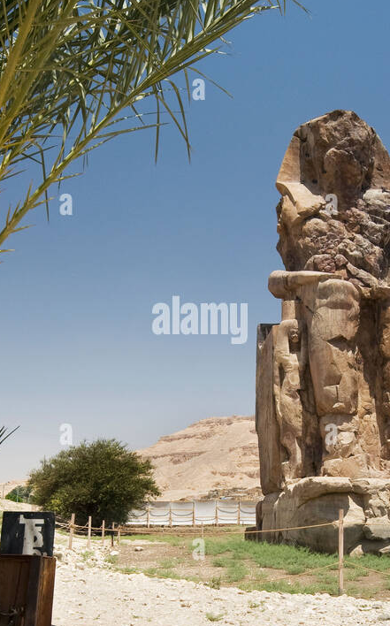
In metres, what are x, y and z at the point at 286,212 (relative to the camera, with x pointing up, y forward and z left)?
(1.96, 14.68, -1.80)

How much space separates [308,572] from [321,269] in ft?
19.2

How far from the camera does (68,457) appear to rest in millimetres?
26115

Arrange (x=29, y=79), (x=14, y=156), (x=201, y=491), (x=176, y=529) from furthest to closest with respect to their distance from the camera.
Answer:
1. (x=201, y=491)
2. (x=176, y=529)
3. (x=14, y=156)
4. (x=29, y=79)

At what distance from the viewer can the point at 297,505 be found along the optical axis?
12.0 meters

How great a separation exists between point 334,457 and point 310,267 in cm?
367

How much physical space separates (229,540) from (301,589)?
529 centimetres

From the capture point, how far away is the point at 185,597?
8.50 m

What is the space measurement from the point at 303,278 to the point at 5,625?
1033 centimetres

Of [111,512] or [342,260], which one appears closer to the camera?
[342,260]

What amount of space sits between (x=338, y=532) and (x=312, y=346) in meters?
3.41

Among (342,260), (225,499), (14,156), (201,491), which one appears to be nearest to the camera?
(14,156)

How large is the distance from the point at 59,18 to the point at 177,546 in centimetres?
1396

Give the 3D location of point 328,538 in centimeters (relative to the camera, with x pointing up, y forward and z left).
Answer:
(-356, 1138, -211)

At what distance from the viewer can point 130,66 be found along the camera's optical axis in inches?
154

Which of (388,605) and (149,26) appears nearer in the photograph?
(149,26)

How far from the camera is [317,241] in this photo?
14.2m

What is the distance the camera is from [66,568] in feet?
36.3

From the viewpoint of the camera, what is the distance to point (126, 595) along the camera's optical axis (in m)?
8.62

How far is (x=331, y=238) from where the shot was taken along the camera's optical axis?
14.2 m

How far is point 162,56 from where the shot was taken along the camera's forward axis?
12.6 feet

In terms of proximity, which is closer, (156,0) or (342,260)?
(156,0)

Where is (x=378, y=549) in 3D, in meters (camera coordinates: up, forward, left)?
(-3.72, 11.29, -2.88)
